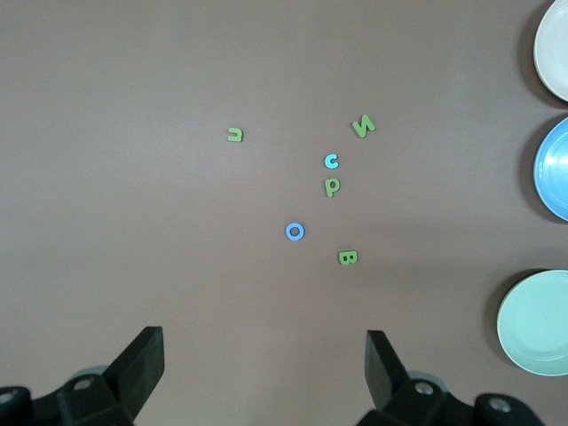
- which nearer the point at (x=279, y=84) or the point at (x=81, y=398): The point at (x=81, y=398)
- the point at (x=135, y=199) depth value: 25.5 inches
- the point at (x=135, y=199) / the point at (x=240, y=387) distance: 16.6 inches
- depth gap the point at (x=58, y=72) vs the point at (x=411, y=384): 20.5 inches
- camera-to-point at (x=240, y=387) distance: 26.8 inches
- the point at (x=153, y=254) depth (from camera): 25.9 inches
- range the point at (x=81, y=398) to the point at (x=58, y=72): 28.3 inches
